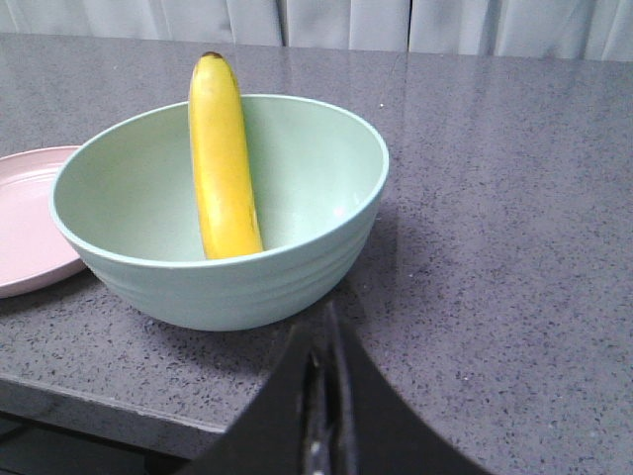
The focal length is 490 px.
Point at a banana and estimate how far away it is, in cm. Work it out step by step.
Pixel: (225, 198)
Endpoints: (192, 158), (247, 150)
Size in pixels = √((247 − 192)² + (158 − 150)²) = 56 px
True size ≈ 3.9 cm
Distance from the camera = focal length × true size / size in pixels = 490 × 3.9 / 56 = 34.1 cm
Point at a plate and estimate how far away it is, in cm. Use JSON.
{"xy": [38, 257], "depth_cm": 37.8}
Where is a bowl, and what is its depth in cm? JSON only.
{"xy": [122, 197], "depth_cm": 34.2}
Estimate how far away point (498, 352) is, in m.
0.29
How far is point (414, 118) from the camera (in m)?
0.56
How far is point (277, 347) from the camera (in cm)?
30.3
